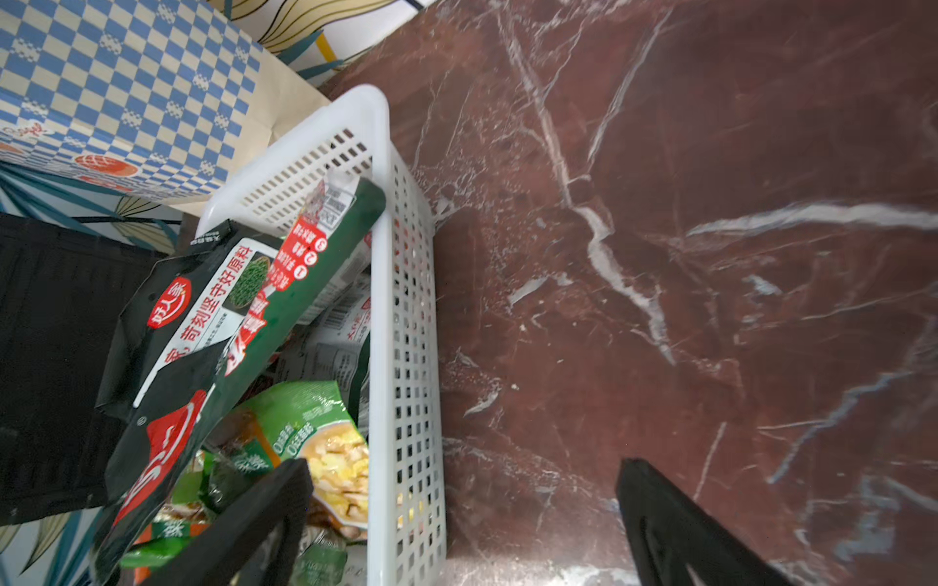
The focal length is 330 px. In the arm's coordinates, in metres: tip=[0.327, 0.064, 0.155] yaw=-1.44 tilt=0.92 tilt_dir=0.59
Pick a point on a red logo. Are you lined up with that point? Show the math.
Red logo: pixel (177, 296)
Spot straight below the gripper: (573, 440)
Error right in the image ≈ -0.313 m
Error up in the image ≈ 0.105 m
Image right, in the arm's axes = (cos(yaw), sin(yaw)) = (cos(-1.44), sin(-1.44)) = (0.130, -0.991)
Image up, in the arm's axes = (-sin(yaw), cos(yaw)) = (0.991, 0.130)
Move = error right × image right + error up × image up = -0.313 × (0.130, -0.991) + 0.105 × (0.991, 0.130) = (0.063, 0.324) m
New position = tip + move = (0.327, 0.064) + (0.063, 0.324) = (0.390, 0.388) m
Distance to move = √(0.063² + 0.324²) = 0.330 m
Lined up (within 0.02 m)? 0.330 ≥ 0.02, so no
